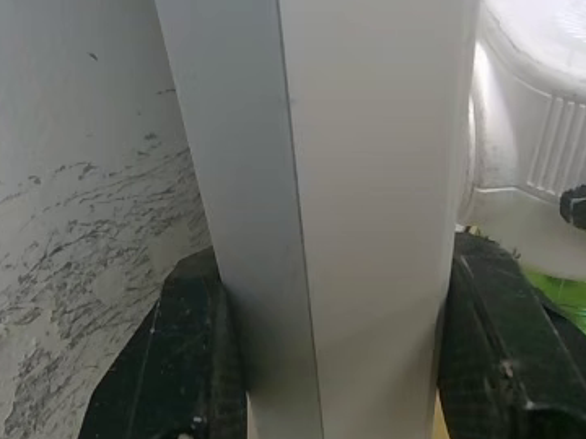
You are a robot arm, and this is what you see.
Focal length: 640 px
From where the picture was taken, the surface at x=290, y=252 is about 2.7 in away.
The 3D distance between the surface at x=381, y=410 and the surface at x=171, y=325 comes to 1.3 in.
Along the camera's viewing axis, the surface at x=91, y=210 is 4.3 in out.
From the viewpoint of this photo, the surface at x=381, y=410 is 3.5 in away.
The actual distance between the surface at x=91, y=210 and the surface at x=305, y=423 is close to 2.0 in.
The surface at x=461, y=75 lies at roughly 2.5 in from the camera.
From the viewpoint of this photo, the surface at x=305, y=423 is 3.5 in away.
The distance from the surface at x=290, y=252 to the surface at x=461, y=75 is 1.0 in.
